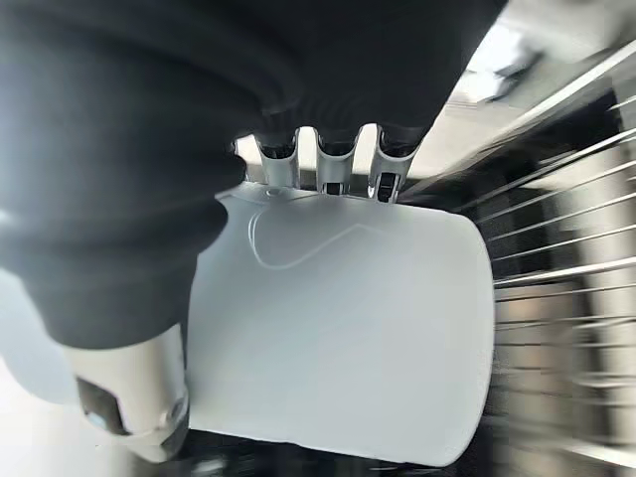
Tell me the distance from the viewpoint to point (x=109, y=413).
Close to 71 mm.
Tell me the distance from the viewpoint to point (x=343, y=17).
Close to 47 mm.
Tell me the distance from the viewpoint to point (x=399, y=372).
Close to 93 mm.
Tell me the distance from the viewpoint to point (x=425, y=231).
Close to 101 mm.
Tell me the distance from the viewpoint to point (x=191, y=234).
Close to 61 mm.
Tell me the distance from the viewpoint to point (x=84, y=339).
Close to 63 mm.
